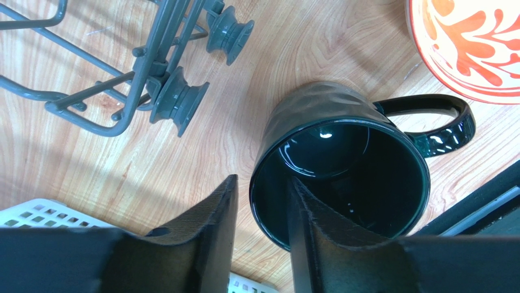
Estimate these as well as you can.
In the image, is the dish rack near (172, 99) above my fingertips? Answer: Yes
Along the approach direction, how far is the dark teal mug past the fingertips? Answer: 4.4 centimetres
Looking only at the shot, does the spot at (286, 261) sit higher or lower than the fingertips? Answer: Lower
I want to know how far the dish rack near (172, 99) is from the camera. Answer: 11.4 centimetres
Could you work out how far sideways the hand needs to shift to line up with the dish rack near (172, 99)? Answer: Left: 3.9 centimetres
